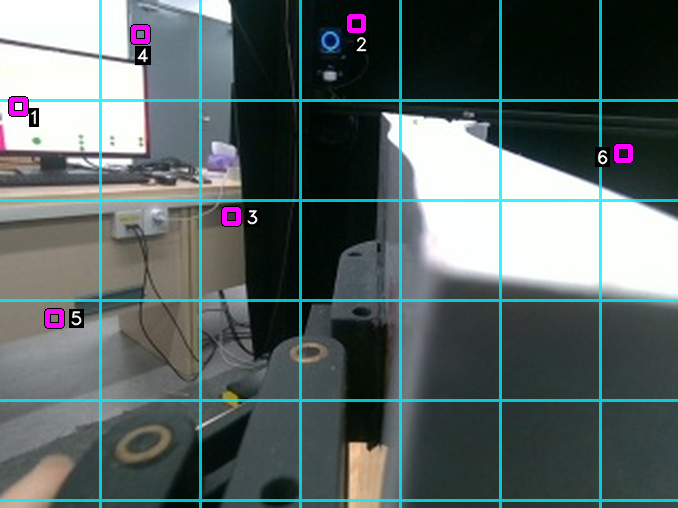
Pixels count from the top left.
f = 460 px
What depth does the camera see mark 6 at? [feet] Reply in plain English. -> Mark 6 sits 3.2 ft from the camera.
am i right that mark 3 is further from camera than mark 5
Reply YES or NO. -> YES
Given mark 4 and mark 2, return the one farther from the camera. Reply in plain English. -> Between mark 4 and mark 2, the object deeper in the scene is mark 4.
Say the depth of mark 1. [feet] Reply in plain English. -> Mark 1 appears at a camera distance of 5.1 ft.
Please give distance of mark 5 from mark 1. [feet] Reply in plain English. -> The estimated distance from mark 1 to mark 5 is 2.3 ft.
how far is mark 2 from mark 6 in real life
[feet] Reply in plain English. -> The direct distance between mark 6 and mark 2 works out to 3.1 ft.
